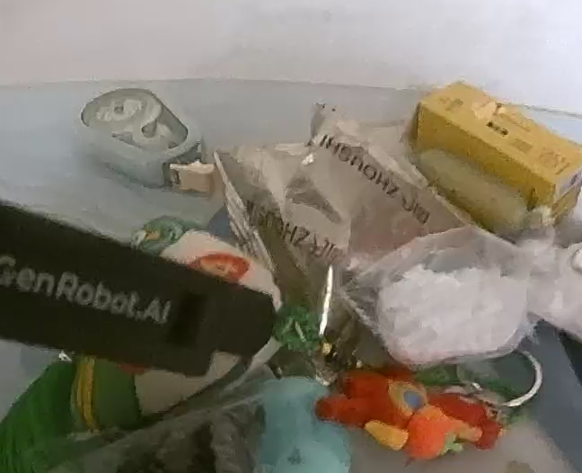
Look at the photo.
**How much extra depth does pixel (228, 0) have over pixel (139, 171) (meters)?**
0.160 m

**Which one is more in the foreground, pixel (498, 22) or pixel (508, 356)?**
pixel (508, 356)

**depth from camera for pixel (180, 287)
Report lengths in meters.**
0.114 m

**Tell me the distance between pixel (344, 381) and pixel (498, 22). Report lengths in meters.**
0.322 m

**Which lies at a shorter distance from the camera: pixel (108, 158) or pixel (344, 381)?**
pixel (344, 381)

